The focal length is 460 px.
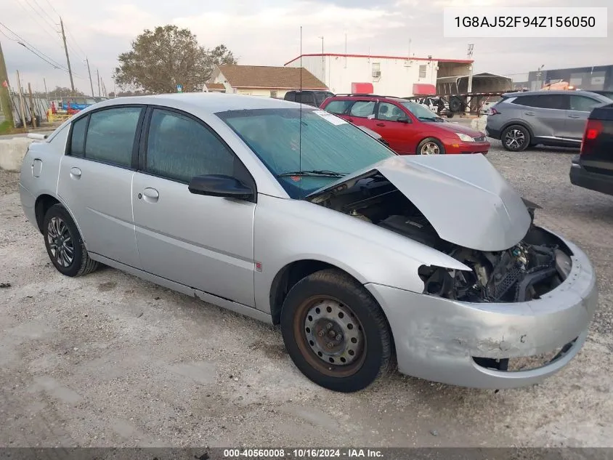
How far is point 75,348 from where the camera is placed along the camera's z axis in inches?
124

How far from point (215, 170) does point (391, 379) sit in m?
1.71

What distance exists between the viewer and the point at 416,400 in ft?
8.62

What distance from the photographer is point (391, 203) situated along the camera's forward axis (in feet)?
9.77

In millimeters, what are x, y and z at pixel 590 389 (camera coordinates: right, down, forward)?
(1659, 932, 2686)

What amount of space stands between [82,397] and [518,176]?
8.60 m

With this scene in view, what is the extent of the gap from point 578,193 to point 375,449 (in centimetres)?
696

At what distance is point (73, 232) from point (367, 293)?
284cm

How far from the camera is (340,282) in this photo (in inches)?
95.9

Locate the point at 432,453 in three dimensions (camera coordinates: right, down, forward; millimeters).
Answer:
(611, 1084, 2232)

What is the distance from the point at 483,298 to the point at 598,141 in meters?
4.33

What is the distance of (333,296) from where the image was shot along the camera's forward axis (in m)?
2.46

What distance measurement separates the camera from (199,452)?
2.25 metres

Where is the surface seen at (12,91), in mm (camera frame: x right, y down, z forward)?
(-17162, -8105, 26921)

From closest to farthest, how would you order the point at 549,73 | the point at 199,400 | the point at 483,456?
the point at 483,456 → the point at 199,400 → the point at 549,73

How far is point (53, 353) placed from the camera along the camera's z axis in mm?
3101

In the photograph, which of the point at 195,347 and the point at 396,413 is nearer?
the point at 396,413

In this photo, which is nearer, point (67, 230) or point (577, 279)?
point (577, 279)

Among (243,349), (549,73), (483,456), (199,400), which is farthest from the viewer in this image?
(549,73)

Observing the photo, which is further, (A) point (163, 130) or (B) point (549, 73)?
(B) point (549, 73)

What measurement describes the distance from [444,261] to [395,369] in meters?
0.99

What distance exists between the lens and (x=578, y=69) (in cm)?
4313

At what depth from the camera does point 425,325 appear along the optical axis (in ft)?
7.35
